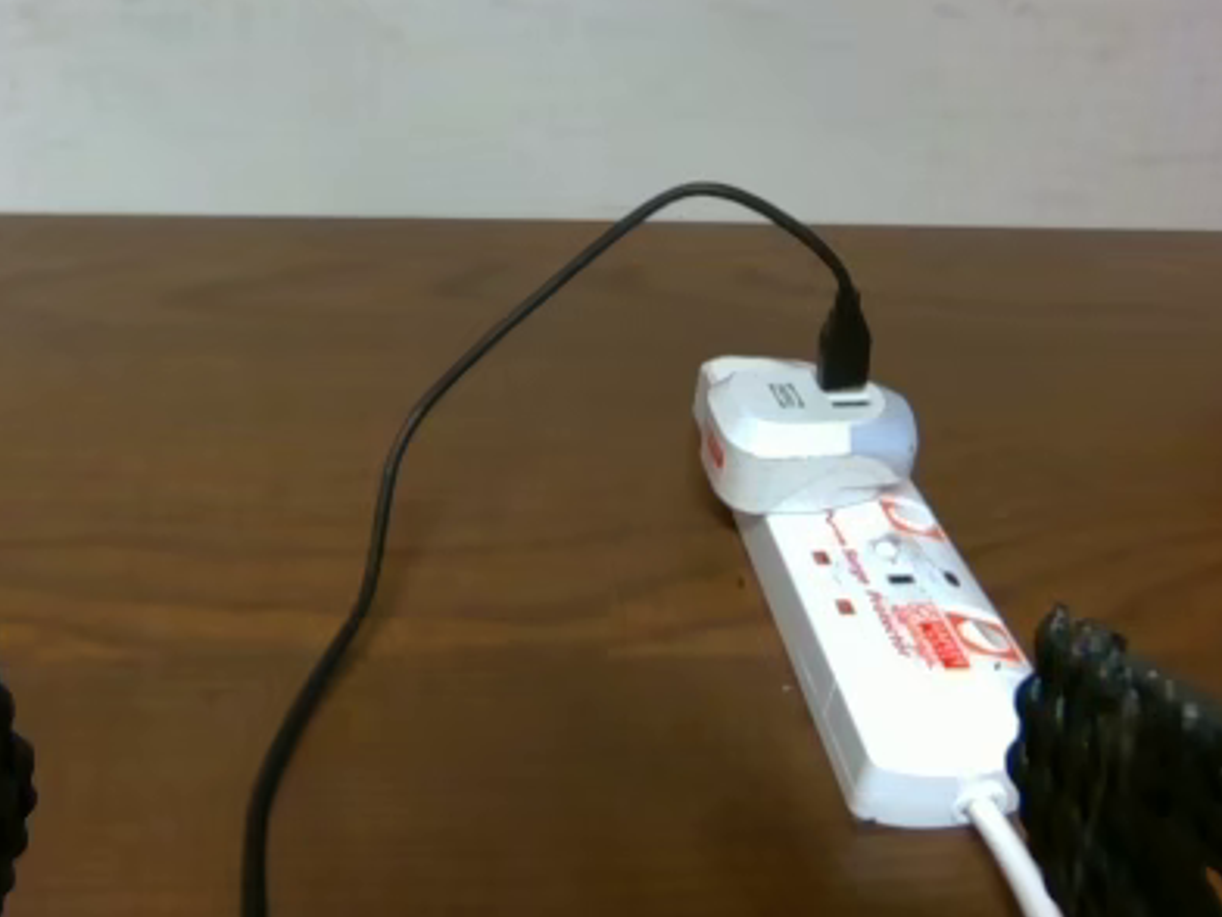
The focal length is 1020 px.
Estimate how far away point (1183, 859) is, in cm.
7.1
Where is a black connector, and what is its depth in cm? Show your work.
Location: (843, 332)
Endpoints: (844, 285), (844, 388)
Apparent size = 388 − 285 = 103 px
Actual size ≈ 3.6 cm
Distance from the camera = focal length × actual size / apparent size = 1020 × 3.6 / 103 = 35.7 cm
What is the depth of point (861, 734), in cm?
27.4
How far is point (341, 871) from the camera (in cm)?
26.2
